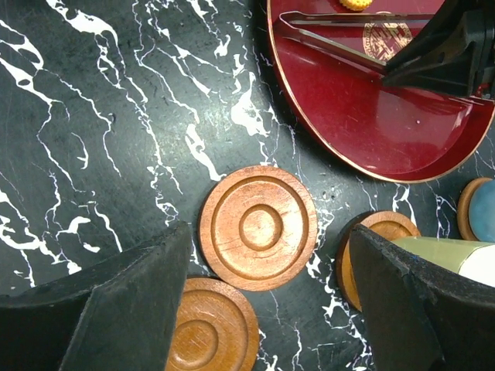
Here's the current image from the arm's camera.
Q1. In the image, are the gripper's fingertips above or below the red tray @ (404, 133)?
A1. Below.

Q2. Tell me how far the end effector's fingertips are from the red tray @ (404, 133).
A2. 10.6 in.

